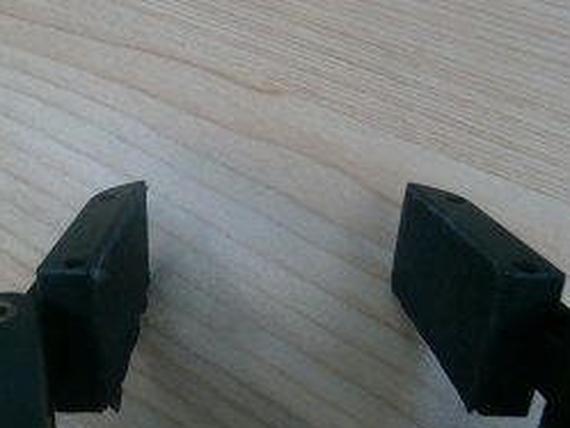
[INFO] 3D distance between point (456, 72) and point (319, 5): 0.046 m.
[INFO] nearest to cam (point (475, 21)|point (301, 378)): Point (301, 378).
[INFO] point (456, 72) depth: 0.146 m.
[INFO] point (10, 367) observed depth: 0.052 m.
